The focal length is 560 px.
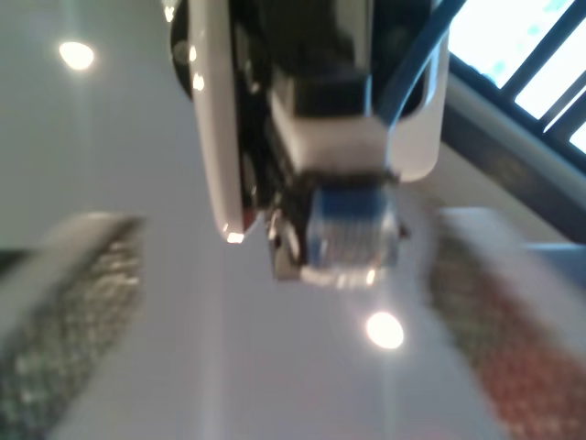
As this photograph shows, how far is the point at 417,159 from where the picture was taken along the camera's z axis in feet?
0.825

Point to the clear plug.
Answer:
(350,229)

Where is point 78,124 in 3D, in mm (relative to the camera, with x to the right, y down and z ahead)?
(-647, -303, 1711)

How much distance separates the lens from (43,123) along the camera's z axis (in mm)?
1683

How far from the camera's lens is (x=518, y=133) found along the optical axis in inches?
129.72

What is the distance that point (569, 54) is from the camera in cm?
297.6

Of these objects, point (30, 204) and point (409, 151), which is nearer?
point (409, 151)

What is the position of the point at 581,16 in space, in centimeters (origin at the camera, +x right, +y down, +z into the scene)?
(148.6, -105.4, 286.3)

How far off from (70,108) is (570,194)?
9.099 ft

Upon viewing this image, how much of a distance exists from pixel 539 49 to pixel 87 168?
8.096ft

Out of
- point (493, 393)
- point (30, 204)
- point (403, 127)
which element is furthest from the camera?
point (30, 204)

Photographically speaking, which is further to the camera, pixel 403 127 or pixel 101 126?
pixel 101 126

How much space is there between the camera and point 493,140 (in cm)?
337.2

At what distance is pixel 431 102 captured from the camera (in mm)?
244

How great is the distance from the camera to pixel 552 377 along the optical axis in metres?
0.073

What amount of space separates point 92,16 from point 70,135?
395 mm

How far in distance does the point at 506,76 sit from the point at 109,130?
93.81 inches

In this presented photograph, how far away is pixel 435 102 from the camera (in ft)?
0.802
